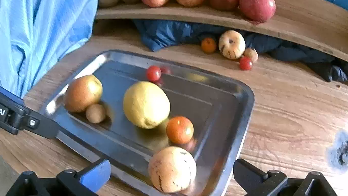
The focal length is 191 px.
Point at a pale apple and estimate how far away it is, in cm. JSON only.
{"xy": [232, 45], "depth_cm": 29.8}
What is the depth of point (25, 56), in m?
0.281
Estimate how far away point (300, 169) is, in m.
0.185
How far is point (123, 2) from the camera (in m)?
0.398
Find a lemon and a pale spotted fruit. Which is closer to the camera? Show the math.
Lemon: at (146, 105), depth ~ 20.8 cm
Pale spotted fruit: at (172, 169), depth ~ 16.4 cm
Compare the depths: 16.4 < 20.8
Answer: pale spotted fruit
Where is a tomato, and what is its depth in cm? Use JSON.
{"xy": [245, 63], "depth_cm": 29.4}
